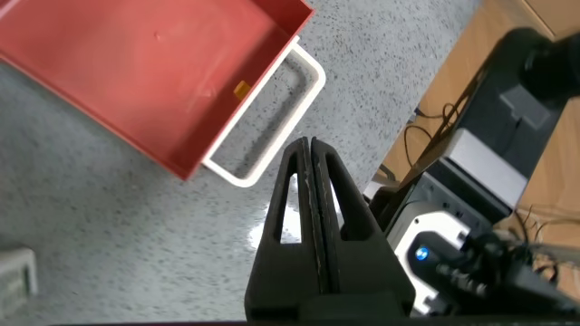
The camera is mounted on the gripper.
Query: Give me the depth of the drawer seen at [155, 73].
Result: Looks like 284 mm.
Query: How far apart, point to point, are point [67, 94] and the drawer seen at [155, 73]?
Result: ~77 mm
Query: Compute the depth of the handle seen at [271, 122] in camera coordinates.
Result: Somewhere near 317 mm.
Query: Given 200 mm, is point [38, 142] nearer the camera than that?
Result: no
